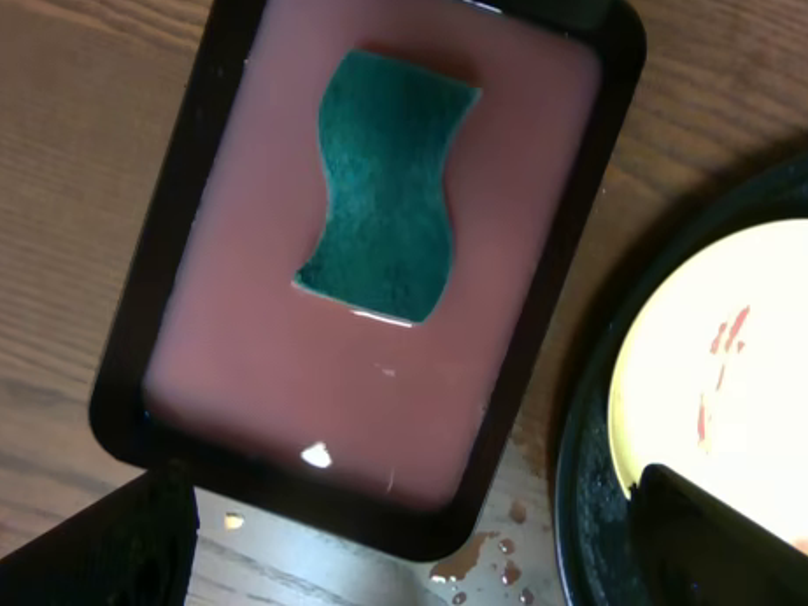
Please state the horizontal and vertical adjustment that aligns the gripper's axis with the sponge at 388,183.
1.2 cm left; 0.2 cm up

